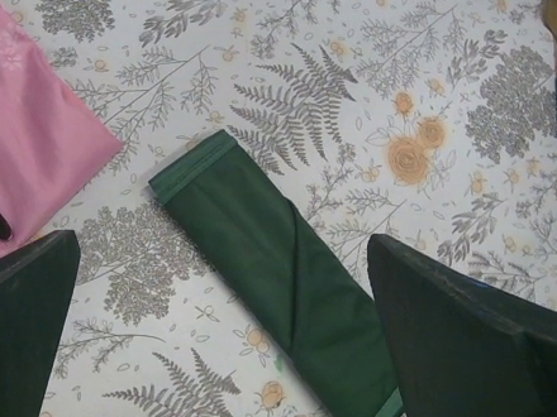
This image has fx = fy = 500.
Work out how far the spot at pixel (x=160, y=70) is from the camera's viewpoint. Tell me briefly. Approximately 39.2 centimetres.
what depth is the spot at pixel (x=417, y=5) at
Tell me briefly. About 50.5 centimetres from the camera.
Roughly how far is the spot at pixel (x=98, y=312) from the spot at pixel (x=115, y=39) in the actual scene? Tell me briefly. 21.3 centimetres
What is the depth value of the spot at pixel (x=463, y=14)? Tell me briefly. It's 52.7 centimetres away.
